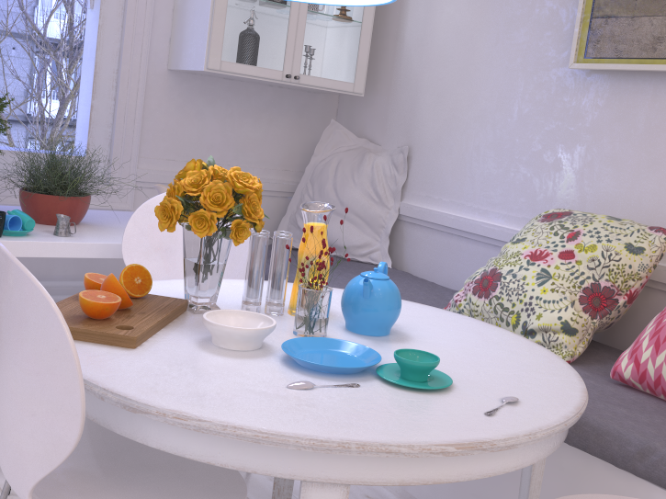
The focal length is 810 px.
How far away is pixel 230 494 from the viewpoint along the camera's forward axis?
140 cm

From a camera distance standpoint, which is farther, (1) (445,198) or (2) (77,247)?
(1) (445,198)

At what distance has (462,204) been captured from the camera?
11.2 feet

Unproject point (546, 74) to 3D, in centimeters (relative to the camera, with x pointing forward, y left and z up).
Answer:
(306, -81, 66)

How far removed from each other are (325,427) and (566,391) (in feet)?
1.93

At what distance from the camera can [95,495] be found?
138 centimetres

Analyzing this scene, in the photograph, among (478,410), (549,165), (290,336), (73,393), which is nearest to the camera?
(73,393)

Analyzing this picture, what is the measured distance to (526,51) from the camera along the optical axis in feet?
10.3

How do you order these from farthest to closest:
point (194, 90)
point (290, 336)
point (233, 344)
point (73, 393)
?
point (194, 90), point (290, 336), point (233, 344), point (73, 393)

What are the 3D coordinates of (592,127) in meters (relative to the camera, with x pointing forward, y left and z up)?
(2.88, -0.93, 0.44)

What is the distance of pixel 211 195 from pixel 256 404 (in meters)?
0.59

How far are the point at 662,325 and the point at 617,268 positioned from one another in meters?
0.33

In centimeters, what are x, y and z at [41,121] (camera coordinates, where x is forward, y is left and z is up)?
(519, 185, 81)

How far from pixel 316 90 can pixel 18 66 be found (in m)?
3.62

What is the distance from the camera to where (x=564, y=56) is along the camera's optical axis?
2985mm

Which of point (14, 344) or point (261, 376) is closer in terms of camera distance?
point (14, 344)

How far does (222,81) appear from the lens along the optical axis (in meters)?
3.82

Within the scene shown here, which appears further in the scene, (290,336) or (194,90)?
(194,90)

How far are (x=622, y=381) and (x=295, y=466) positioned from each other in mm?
1289

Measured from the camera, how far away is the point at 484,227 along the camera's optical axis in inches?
129

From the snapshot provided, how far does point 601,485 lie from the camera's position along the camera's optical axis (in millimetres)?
1947

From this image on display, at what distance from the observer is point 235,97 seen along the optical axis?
3.88 m

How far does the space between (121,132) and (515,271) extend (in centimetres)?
193
